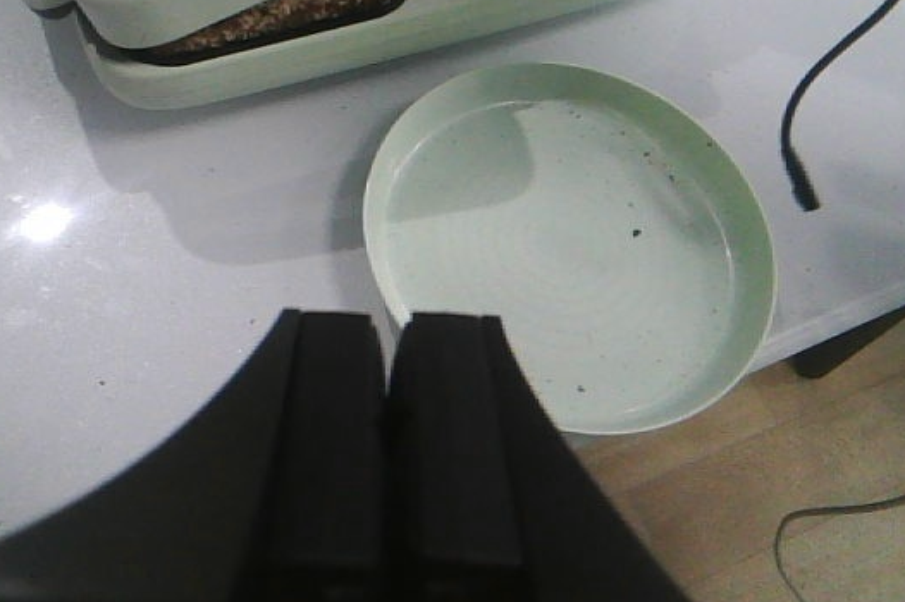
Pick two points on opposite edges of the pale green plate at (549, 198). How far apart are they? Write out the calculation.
Physical size: about 18.2 cm
Edges: (396, 124), (753, 354)
Apparent size = sqrt((753 - 396)^2 + (354 - 124)^2) = 425 px
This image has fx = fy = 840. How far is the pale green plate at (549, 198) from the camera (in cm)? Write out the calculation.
Depth = focal length * physical size / apparent size = 840 * 18.2 / 425 = 36.0 cm
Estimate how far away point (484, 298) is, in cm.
36.6
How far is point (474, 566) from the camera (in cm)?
7.0
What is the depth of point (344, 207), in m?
0.387
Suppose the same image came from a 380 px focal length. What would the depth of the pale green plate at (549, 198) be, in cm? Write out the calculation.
Depth = focal length * physical size / apparent size = 380 * 18.2 / 425 = 16.3 cm
